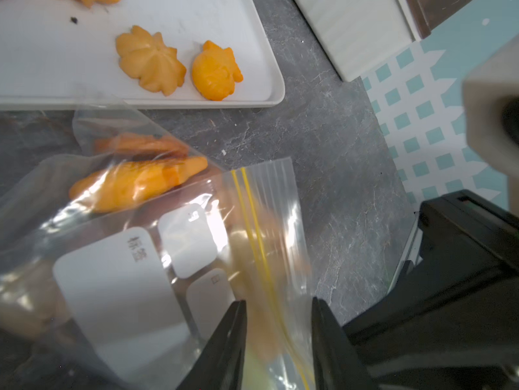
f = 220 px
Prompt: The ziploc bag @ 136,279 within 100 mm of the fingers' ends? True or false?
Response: true

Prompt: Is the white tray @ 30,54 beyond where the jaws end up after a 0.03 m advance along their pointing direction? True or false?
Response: true

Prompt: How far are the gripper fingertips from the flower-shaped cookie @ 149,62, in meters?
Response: 0.159

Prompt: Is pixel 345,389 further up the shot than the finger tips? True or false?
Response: false

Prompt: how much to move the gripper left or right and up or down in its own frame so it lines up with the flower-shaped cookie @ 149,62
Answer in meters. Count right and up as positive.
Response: (-0.083, 0.093)

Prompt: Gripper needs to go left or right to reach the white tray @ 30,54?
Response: left

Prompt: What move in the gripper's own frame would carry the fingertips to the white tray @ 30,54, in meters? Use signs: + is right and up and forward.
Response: (-0.122, 0.095, 0.062)

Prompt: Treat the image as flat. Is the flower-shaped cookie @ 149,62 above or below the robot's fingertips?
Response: above

